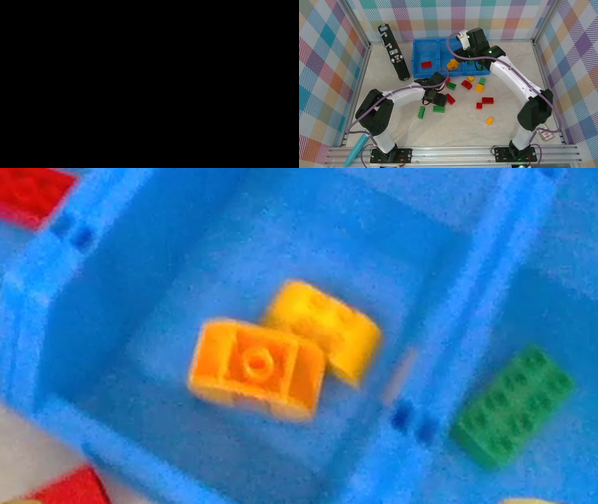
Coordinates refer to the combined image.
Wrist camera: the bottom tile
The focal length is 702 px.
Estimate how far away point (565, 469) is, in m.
0.362
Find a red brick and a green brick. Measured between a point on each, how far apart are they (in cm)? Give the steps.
Red brick: at (21, 188), depth: about 38.6 cm
Green brick: at (513, 405), depth: about 35.6 cm
Difference in the image plane: about 28.5 cm
Depth difference = 38.6 - 35.6 = 3.0 cm
Total distance = sqrt(difference in the image plane^2 + depth difference^2) = sqrt(28.5^2 + 3.0^2) = 28.7 cm
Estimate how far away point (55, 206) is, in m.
0.382
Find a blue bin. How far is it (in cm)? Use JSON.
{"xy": [40, 326], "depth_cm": 27.4}
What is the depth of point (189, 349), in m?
0.376
